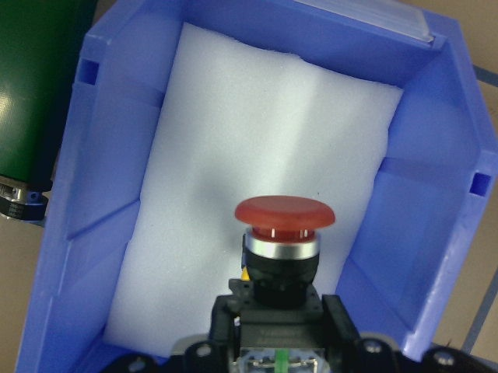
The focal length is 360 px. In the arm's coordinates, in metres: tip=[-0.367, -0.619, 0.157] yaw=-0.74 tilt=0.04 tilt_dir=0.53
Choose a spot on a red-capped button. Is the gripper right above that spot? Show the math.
Red-capped button: pixel (278, 217)
Where the gripper would land: (277, 316)
Offset right in the image ≈ 0.001 m
Offset up in the image ≈ 0.046 m
Image right, in the arm's axes = (cos(yaw), sin(yaw)) = (cos(-0.74), sin(-0.74)) = (0.738, -0.674)
Image up, in the arm's axes = (-sin(yaw), cos(yaw)) = (0.674, 0.738)
Move = offset right · image right + offset up · image up = 0.001 · (0.738, -0.674) + 0.046 · (0.674, 0.738) = (0.032, 0.033) m
New position = tip + move = (-0.367, -0.619) + (0.032, 0.033) = (-0.335, -0.586) m
Distance to move = √(0.032² + 0.033²) = 0.046 m
Lined up (within 0.02 m)? 0.046 ≥ 0.02, so no
